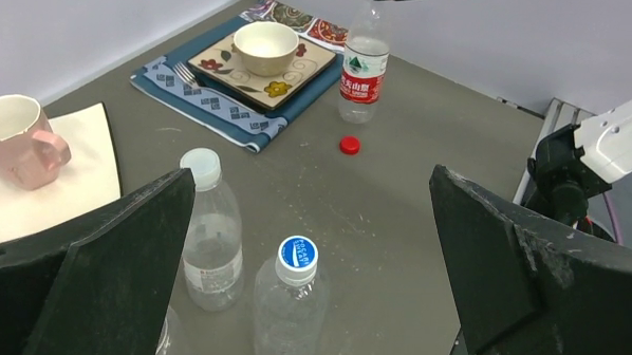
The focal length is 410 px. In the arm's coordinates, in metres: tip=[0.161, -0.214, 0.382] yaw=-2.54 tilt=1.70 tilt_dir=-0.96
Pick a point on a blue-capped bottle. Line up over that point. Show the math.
Blue-capped bottle: at (289, 303)
Spot straight below the gripper: below the image
Error right in the image ≈ -0.006 m
Error up in the image ≈ 0.044 m
Image right, in the arm's axes = (cos(yaw), sin(yaw)) = (cos(-2.54), sin(-2.54)) = (-0.824, -0.566)
Image up, in the arm's axes = (-sin(yaw), cos(yaw)) = (0.566, -0.824)
Move = error right × image right + error up × image up = -0.006 × (-0.824, -0.566) + 0.044 × (0.566, -0.824) = (0.030, -0.033) m
New position = tip + move = (0.161, -0.214) + (0.030, -0.033) = (0.191, -0.247) m
Length of the move = √(0.030² + (-0.033)²) = 0.045 m
Lined up before the move (within 0.02 m)? 0.045 ≥ 0.02, so no
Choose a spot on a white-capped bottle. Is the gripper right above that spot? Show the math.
White-capped bottle: at (209, 229)
Spot straight below the gripper: below the image
Error right in the image ≈ -0.078 m
Error up in the image ≈ 0.107 m
Image right, in the arm's axes = (cos(yaw), sin(yaw)) = (cos(-2.54), sin(-2.54)) = (-0.824, -0.566)
Image up, in the arm's axes = (-sin(yaw), cos(yaw)) = (0.566, -0.824)
Move = error right × image right + error up × image up = -0.078 × (-0.824, -0.566) + 0.107 × (0.566, -0.824) = (0.125, -0.044) m
New position = tip + move = (0.161, -0.214) + (0.125, -0.044) = (0.286, -0.258) m
Length of the move = √(0.125² + (-0.044)²) = 0.133 m
Lined up (within 0.02 m)? 0.133 ≥ 0.02, so no
